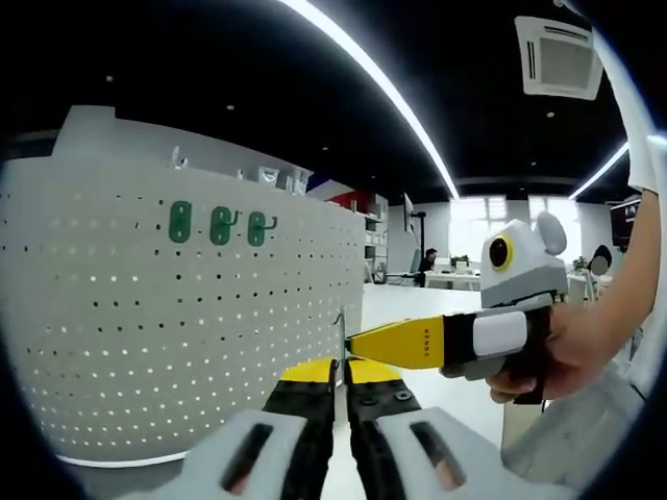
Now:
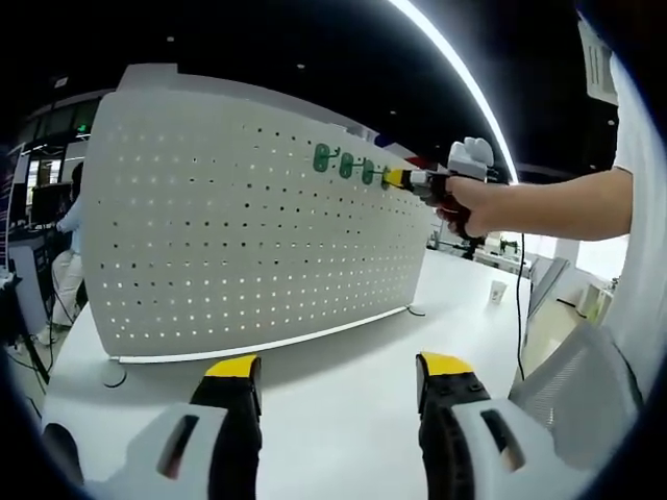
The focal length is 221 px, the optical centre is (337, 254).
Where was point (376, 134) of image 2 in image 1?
[310, 174]
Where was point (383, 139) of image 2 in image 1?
[317, 177]
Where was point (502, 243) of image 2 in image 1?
[452, 260]
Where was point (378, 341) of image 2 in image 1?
hidden
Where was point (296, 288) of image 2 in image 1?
[187, 396]
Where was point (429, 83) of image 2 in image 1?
[360, 113]
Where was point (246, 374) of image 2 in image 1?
on the gripper
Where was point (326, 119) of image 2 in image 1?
[259, 162]
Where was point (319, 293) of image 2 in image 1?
[221, 396]
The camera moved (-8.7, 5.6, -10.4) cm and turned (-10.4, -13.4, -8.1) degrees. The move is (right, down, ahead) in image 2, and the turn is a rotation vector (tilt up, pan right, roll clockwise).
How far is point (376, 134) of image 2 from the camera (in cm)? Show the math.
In image 1: (310, 174)
Lens distortion: too large to triangulate
Depth by eye ≈ 356.3 cm
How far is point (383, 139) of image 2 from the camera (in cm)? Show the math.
In image 1: (317, 177)
Lens distortion: too large to triangulate
Depth by eye ≈ 381.5 cm
